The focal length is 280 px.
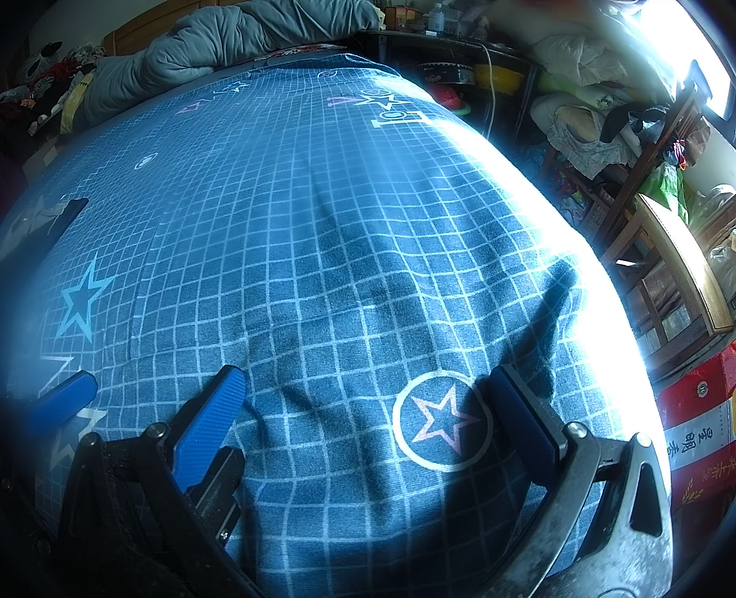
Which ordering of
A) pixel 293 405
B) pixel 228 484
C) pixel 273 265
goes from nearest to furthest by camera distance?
pixel 228 484, pixel 293 405, pixel 273 265

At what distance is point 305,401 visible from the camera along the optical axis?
10.6 cm

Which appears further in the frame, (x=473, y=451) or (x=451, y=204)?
(x=451, y=204)

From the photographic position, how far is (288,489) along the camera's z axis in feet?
0.280

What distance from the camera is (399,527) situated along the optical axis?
0.076 m

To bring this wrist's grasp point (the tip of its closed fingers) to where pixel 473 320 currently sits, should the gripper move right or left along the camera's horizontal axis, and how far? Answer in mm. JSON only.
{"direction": "right", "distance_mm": 51}

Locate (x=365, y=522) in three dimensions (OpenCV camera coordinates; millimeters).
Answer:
(0, 81, 77)

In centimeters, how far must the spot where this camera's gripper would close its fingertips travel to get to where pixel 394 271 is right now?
5.0

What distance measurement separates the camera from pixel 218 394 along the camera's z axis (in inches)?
3.47

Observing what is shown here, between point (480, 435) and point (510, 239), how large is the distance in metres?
0.109

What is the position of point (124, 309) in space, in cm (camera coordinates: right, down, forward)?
(-14.5, 0.9, 12.9)

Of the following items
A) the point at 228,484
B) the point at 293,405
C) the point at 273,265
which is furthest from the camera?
the point at 273,265

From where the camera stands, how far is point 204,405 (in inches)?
3.12

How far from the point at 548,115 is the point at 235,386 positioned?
3.204 feet

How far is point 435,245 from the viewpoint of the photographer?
0.507ft

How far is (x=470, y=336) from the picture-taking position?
124mm

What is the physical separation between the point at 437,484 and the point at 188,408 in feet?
0.301

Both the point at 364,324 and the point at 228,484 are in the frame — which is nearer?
the point at 228,484

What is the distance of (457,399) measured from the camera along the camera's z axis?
106 millimetres

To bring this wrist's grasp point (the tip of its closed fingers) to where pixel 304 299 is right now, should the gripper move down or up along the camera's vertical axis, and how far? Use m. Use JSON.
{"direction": "up", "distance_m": 0.034}

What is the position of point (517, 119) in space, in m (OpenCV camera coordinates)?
(0.501, -0.569, 0.707)

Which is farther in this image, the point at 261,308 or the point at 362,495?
the point at 261,308

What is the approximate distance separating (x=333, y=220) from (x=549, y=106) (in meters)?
0.877

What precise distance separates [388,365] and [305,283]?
0.058 meters

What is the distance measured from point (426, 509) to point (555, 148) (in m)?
0.944

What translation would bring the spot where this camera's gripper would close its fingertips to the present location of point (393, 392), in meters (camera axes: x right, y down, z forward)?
(0.010, 0.002, -0.022)

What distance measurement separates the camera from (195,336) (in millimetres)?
122
